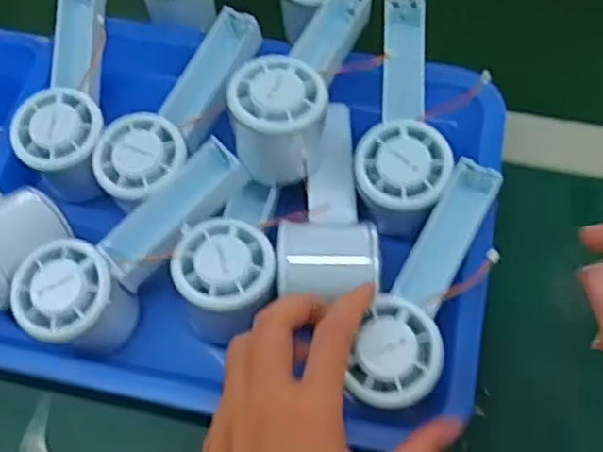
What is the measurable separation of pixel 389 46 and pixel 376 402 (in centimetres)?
23.3

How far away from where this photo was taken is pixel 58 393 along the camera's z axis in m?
0.428

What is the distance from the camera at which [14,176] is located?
1.539 ft

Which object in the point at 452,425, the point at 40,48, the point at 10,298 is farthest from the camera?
the point at 40,48

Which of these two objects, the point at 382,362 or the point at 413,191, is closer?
the point at 382,362

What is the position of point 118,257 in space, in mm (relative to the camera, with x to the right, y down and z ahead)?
(-107, 18, 412)

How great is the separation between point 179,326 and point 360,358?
148 millimetres

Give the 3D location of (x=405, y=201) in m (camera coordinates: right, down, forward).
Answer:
(0.061, -0.014, 0.411)

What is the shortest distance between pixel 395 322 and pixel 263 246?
87 mm

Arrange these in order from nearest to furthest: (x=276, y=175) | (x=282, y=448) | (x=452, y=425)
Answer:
1. (x=282, y=448)
2. (x=452, y=425)
3. (x=276, y=175)

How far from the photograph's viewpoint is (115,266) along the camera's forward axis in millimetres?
400

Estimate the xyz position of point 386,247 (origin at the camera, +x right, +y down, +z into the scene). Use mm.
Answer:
(56, 14, 464)

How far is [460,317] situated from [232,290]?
5.20 inches

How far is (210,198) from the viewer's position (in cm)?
42.9

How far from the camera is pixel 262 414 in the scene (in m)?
0.328

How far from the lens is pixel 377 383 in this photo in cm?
36.0

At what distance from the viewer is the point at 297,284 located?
39.5 cm

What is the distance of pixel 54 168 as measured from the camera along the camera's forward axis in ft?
1.430

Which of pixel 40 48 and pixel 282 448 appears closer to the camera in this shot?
pixel 282 448

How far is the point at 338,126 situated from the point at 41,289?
21.5cm

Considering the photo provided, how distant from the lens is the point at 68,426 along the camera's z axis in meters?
0.416

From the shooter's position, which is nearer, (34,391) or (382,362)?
(382,362)

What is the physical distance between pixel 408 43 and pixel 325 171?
3.95 inches
